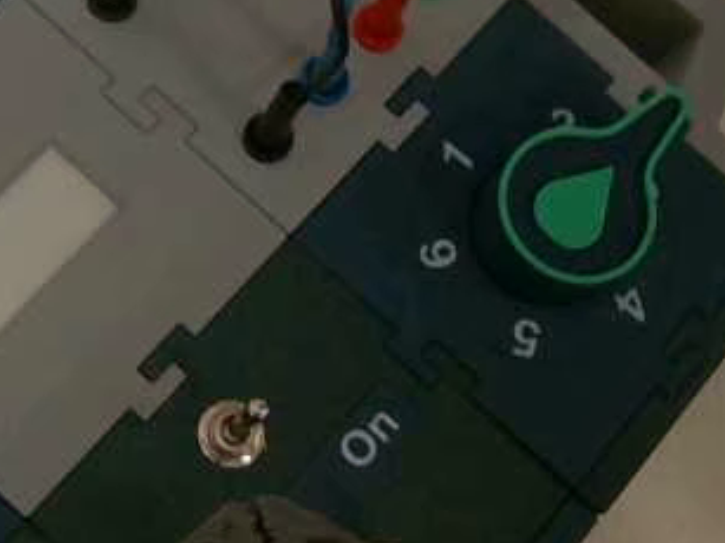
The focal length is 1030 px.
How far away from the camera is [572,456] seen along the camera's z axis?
0.28m

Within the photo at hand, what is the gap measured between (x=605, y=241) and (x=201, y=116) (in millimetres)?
111

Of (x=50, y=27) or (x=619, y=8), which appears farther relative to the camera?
(x=619, y=8)

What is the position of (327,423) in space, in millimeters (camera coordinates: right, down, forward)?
(-10, 40, 269)

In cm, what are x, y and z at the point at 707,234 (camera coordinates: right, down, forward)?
(9.5, -0.9, 31.1)

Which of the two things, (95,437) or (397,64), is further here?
(397,64)

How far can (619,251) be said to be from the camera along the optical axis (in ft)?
0.92

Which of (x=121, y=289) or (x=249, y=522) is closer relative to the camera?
(x=249, y=522)

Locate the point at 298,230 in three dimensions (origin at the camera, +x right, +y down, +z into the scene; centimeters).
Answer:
(-1.8, -1.1, 28.0)

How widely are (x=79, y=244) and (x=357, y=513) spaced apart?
0.10 metres

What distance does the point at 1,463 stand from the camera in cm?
24.4

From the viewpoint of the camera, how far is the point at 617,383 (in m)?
0.29

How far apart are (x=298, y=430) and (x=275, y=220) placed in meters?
0.06

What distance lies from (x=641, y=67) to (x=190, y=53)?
132mm

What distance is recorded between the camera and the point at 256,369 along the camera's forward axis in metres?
0.27

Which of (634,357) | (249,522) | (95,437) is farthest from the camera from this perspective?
(634,357)

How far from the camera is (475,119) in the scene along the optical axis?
302mm

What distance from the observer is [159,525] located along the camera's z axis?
25.1 cm

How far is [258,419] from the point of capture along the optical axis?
25.3cm

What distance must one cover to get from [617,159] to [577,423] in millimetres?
71

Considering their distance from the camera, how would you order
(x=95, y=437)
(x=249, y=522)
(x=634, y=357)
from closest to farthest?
(x=249, y=522) → (x=95, y=437) → (x=634, y=357)

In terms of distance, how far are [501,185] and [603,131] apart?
0.107 feet

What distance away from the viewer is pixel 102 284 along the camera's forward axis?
262 millimetres
